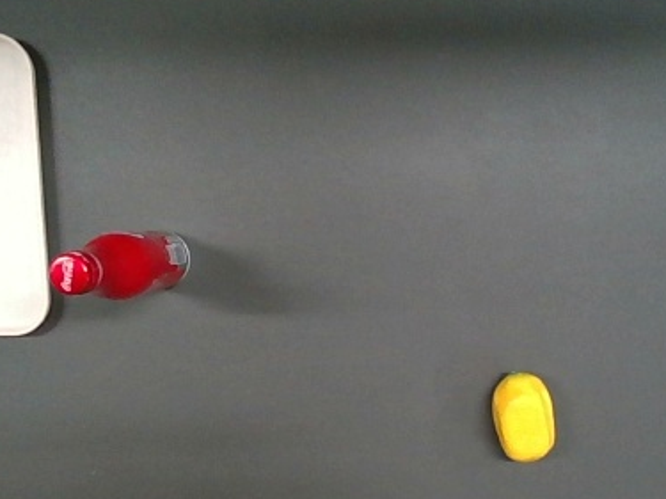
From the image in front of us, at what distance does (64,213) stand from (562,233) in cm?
44.6

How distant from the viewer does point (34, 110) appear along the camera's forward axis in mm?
626

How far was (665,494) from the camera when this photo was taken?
23.86 inches

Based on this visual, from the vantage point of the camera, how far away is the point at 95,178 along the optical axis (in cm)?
62.7

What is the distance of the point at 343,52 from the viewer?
61.1 centimetres

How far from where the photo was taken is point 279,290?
62.1 centimetres

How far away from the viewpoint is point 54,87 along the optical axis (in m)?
0.627

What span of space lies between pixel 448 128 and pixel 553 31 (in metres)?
0.121

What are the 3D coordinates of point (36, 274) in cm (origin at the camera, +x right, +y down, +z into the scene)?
(-26.9, 2.4, 63.2)

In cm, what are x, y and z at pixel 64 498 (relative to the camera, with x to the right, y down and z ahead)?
(-25.5, 23.7, 63.9)

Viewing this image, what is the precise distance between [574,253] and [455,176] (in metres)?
0.126

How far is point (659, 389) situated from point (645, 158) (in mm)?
209

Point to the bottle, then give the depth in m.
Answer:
(119, 265), 0.482 m

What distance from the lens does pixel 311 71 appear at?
613 mm

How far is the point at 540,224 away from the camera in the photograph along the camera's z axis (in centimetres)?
60.5
